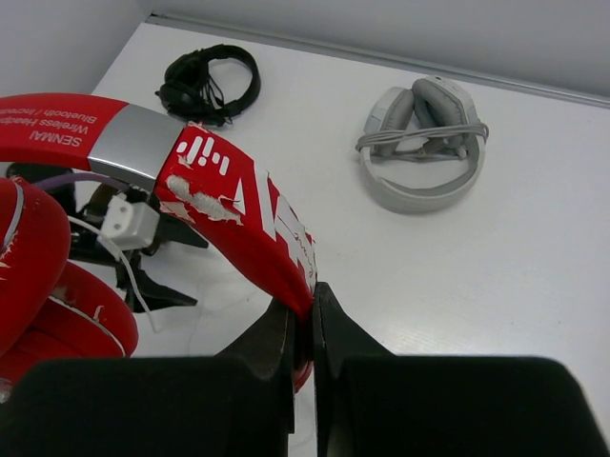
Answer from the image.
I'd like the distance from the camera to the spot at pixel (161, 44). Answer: roughly 0.839 m
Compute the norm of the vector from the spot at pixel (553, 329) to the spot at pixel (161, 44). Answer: roughly 0.927 m
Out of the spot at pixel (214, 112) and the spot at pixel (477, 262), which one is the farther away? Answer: the spot at pixel (214, 112)
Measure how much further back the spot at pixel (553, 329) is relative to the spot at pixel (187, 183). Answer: roughly 0.398 m
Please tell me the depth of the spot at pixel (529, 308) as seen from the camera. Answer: roughly 0.495 m
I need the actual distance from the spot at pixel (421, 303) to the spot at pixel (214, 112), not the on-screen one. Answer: roughly 0.488 m
